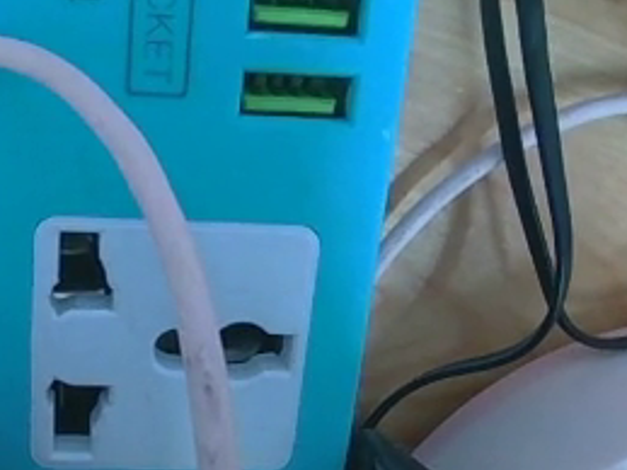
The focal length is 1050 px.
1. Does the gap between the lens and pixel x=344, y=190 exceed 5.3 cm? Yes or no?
Yes
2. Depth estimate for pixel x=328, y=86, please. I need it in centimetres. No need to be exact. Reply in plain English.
The range from the camera to pixel x=328, y=86 is 12 cm.
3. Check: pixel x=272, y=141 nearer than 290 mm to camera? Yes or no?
Yes
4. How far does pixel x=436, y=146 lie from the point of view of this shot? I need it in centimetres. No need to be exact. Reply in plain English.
The z-distance from the camera to pixel x=436, y=146 is 16 cm.
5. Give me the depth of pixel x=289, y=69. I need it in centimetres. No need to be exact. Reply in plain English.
Looking through the camera, pixel x=289, y=69 is about 11 cm away.
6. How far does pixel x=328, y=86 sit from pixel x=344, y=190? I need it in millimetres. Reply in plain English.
The distance of pixel x=344, y=190 from pixel x=328, y=86 is about 12 mm.
